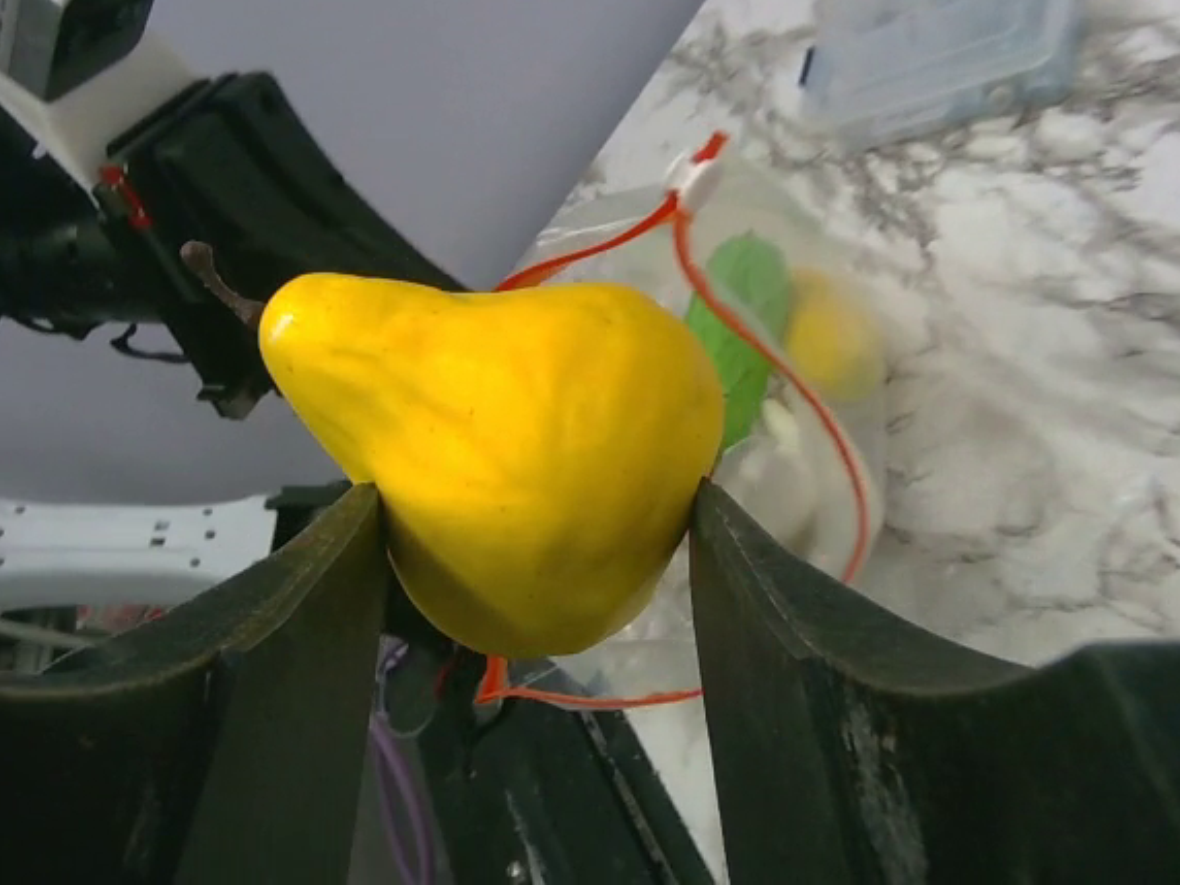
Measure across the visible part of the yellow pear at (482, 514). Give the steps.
Real size ≈ 6.2 cm
Opposite edges: (478, 651), (491, 293)
Size in the image = √((491 - 478)² + (651 - 293)²) = 358 px
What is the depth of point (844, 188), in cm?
47.3
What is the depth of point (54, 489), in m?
0.72
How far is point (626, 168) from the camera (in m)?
0.66
